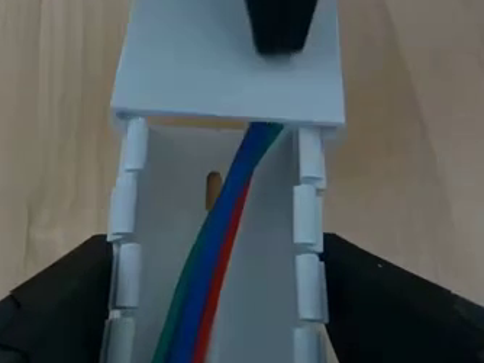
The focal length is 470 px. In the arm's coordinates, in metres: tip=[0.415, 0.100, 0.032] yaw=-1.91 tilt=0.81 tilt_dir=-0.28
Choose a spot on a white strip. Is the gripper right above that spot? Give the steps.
White strip: pixel (131, 249)
Where the gripper would land: (220, 254)
Error right in the picture ≈ -0.018 m
Error up in the picture ≈ -0.003 m
Picture right, in the arm's axes = (cos(yaw), sin(yaw)) = (cos(-1.91), sin(-1.91)) = (-0.333, -0.943)
Picture up, in the arm's axes = (-sin(yaw), cos(yaw)) = (0.943, -0.333)
Move = error right · picture right + error up · picture up = -0.018 · (-0.333, -0.943) + (-0.003) · (0.943, -0.333) = (0.003, 0.018) m
Goal = tip + move = (0.415, 0.100) + (0.003, 0.018) = (0.418, 0.118) m
Distance to move = √(0.003² + 0.018²) = 0.018 m
Lined up (within 0.02 m)? 0.018 < 0.02, so yes
